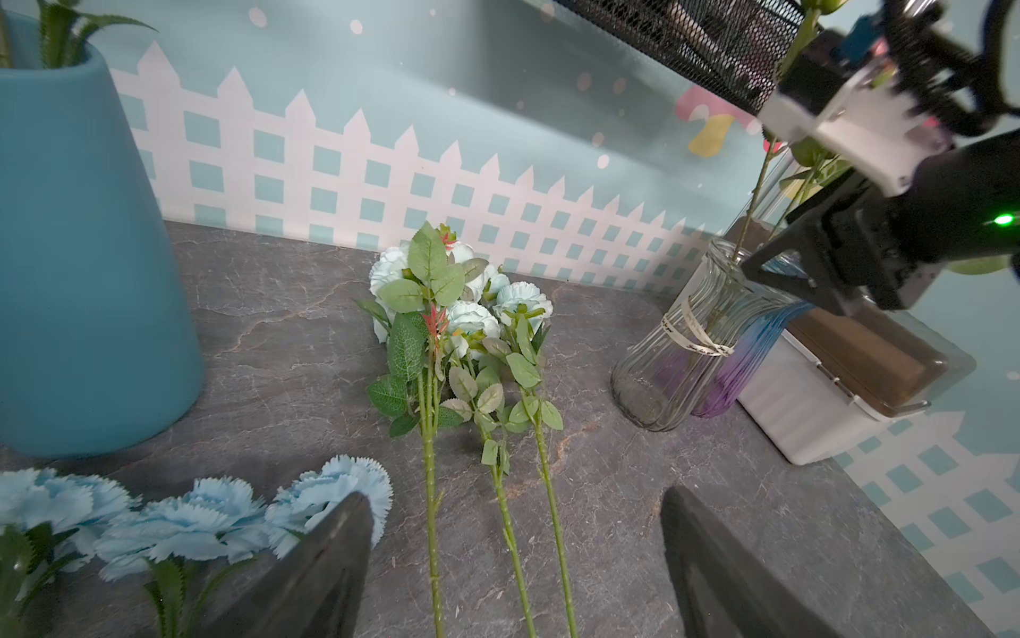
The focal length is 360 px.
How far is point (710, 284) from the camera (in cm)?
37.6
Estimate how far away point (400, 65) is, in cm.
41.2
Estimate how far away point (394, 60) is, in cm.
40.7
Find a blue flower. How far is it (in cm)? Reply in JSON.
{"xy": [207, 523], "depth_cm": 18.4}
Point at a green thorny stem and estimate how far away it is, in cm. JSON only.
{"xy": [526, 393], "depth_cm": 35.8}
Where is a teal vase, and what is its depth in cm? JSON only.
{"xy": [101, 355], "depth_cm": 19.4}
